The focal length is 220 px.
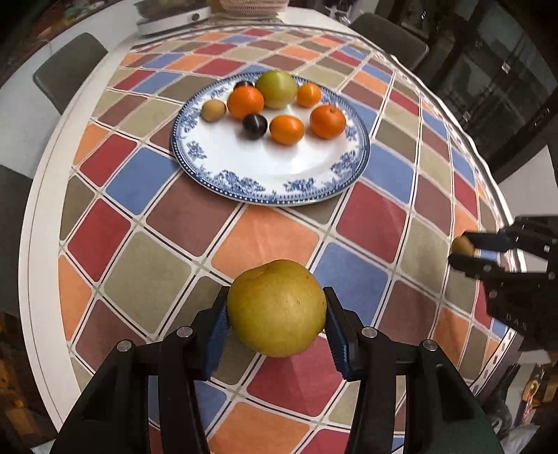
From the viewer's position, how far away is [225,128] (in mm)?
205

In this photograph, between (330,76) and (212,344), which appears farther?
(330,76)

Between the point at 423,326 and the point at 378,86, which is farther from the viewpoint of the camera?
the point at 378,86

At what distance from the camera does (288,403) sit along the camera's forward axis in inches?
5.18

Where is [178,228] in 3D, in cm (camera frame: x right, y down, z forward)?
(-8.3, -0.8, 16.8)

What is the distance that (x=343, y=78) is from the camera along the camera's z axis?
0.285m

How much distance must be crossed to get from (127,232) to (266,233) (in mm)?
128

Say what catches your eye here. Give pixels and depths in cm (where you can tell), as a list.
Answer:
- green apple [276,89]: 19.2 cm
- round table [42,196]
- large yellow-green pear [277,307]: 8.3 cm
- small tan fruit [213,111]: 19.4 cm
- checked cloth [265,238]: 17.4 cm
- blue-and-white plate [276,168]: 19.4 cm

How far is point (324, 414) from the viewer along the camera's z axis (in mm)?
130

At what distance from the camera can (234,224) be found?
6.89 inches

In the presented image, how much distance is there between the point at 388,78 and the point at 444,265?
1.353ft

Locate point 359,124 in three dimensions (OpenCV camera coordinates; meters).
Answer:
(0.099, -0.135, 0.219)

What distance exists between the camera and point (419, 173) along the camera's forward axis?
0.227m

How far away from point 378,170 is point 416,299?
5.68 inches

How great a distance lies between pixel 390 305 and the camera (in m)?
0.167

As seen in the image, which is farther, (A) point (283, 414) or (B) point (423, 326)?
(B) point (423, 326)

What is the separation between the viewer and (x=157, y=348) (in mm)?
70

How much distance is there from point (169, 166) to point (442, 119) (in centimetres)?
51.9
